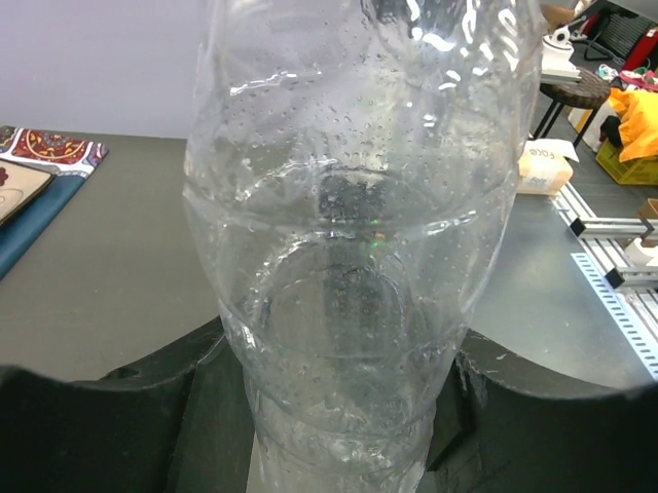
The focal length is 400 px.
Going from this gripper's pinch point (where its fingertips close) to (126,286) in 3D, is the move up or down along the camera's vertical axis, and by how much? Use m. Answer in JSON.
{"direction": "down", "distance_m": 0.033}

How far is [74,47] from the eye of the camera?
65.1cm

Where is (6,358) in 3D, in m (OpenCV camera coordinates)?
(-0.368, 0.126, 0.447)

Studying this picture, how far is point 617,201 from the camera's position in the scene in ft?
7.471

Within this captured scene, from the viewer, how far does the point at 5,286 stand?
0.504m

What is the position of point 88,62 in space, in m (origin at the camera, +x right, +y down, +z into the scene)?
(-0.414, -0.312, 0.669)

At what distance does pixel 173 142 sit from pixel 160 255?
0.922 ft

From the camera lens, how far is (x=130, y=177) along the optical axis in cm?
67.4

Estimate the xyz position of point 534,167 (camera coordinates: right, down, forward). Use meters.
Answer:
(0.394, -0.156, 0.787)

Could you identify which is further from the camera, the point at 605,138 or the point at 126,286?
the point at 605,138

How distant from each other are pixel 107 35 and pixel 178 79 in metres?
0.120

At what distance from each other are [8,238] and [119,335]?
223mm

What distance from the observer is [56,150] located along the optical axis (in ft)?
2.214

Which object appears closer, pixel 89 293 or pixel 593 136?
pixel 89 293

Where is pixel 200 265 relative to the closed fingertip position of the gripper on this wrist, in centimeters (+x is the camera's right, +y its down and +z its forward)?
(-19.3, 0.7, 42.9)

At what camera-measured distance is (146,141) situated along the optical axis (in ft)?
2.445

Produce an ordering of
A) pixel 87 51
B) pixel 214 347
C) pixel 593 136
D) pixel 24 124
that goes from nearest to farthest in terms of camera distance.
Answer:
pixel 214 347 → pixel 87 51 → pixel 24 124 → pixel 593 136

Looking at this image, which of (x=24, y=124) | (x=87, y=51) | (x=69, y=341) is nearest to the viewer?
(x=69, y=341)

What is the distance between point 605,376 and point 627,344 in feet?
0.295

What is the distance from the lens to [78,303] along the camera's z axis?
19.89 inches

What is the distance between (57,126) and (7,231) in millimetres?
288

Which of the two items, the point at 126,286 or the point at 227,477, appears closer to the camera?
the point at 227,477

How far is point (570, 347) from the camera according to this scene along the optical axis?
1.927ft

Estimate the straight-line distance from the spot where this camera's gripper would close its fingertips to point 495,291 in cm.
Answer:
55.4

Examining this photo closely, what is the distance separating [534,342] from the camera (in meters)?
0.583

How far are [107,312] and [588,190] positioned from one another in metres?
2.548

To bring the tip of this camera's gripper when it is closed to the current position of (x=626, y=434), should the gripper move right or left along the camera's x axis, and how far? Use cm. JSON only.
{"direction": "right", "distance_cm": 2.8}
